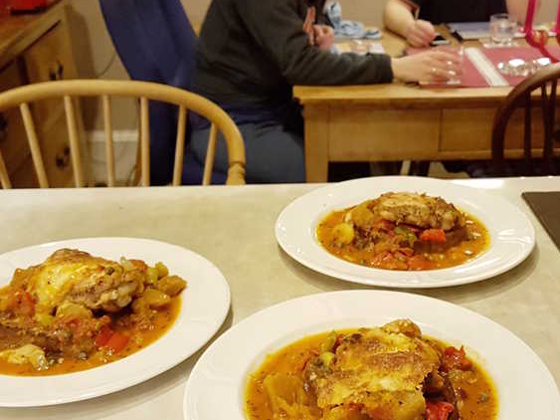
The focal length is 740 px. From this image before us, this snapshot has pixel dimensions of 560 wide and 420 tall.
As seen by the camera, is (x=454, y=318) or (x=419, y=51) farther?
(x=419, y=51)

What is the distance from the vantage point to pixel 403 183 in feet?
4.34

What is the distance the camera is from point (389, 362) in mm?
774

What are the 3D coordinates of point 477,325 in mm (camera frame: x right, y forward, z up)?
(246, 907, -144)

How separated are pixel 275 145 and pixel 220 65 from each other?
1.12 feet

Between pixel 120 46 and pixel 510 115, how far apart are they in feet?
4.03

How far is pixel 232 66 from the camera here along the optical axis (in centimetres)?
253

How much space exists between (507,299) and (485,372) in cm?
20

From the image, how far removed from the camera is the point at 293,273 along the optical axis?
3.60 ft

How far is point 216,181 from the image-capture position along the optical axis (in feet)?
7.97

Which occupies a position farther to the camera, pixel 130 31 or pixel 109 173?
pixel 130 31

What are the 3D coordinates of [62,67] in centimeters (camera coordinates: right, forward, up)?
(-93, 327, 62)

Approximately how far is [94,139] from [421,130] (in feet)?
7.71

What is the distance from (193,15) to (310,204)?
2.75 m

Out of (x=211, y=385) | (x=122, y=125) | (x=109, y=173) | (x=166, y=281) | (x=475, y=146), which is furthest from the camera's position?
(x=122, y=125)

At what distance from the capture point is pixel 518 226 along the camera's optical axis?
1142mm

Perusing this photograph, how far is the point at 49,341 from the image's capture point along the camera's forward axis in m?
0.93

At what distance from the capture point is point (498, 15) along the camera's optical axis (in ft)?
8.89

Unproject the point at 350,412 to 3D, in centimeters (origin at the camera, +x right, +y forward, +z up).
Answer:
(7, 75, -20)

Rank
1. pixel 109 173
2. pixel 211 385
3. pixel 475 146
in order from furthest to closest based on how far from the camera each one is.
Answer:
pixel 475 146 → pixel 109 173 → pixel 211 385

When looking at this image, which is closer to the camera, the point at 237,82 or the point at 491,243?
the point at 491,243

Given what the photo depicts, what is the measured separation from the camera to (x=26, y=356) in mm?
914

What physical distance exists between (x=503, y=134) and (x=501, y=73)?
355 mm
